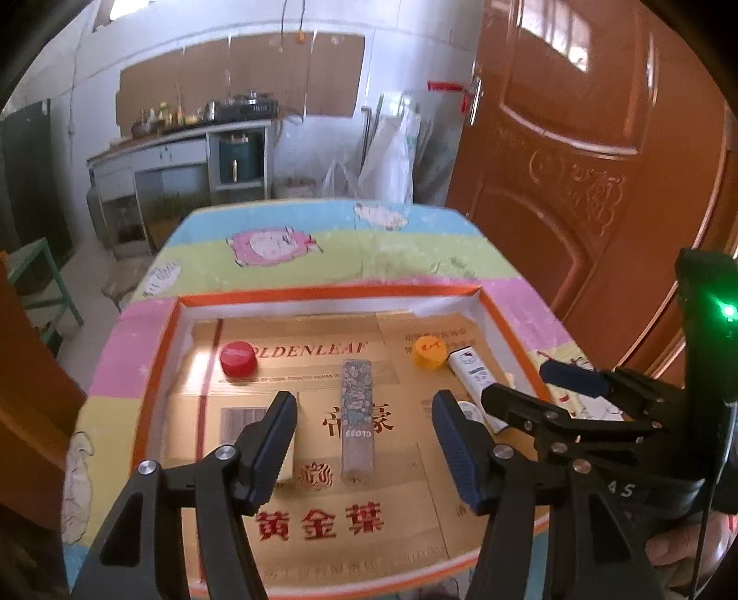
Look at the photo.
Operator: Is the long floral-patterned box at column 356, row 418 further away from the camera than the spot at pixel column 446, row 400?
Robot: Yes
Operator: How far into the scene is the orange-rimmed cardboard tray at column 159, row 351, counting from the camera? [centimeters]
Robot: That's 17 centimeters.
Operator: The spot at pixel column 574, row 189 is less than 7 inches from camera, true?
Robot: No
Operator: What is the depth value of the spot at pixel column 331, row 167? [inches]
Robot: The depth is 43 inches.
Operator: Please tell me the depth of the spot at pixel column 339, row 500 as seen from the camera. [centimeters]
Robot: The depth is 15 centimeters.
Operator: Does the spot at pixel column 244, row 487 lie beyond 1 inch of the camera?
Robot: Yes
